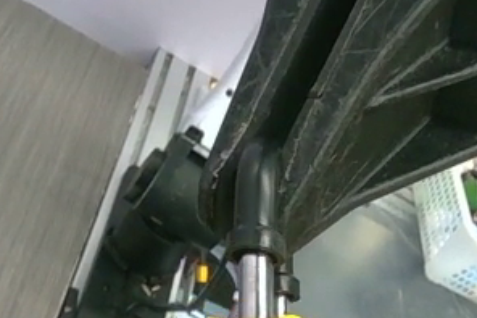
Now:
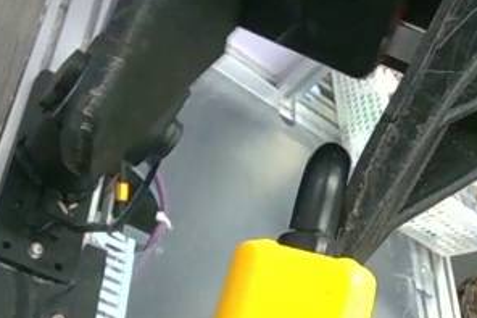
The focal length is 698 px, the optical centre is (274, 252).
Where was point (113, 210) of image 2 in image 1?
[194, 290]
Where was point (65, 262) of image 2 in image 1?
out of view
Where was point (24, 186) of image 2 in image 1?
[112, 271]
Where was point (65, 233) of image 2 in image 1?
[147, 313]
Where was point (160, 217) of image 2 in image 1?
[237, 296]
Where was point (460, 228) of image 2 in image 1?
out of view
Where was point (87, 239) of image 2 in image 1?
out of view
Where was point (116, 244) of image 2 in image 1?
out of view
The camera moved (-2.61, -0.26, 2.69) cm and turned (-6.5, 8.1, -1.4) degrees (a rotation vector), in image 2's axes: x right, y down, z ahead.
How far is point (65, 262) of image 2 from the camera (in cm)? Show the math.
Match in image 1: out of view, so can't triangulate
Depth ~ 52.2 cm
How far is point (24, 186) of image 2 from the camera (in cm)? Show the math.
Match in image 1: (112, 271)
Lens distortion: small
Corrected for the turn = (112, 271) rotated by (6.5, -8.1, 1.4) degrees = (3, 185)
Disparity in x = 3 - 24 = -21 px
Pixels from centre = 3 - 274 = -271 px
Depth = (focal length * move right - pixels from centre * move ahead) / disparity = (698 * (-2.61) - (-271) * 2.69) / (-21) = (-1821.78 - (-728.99)) / (-21) = -1092.79 / (-21) = 52.0 cm
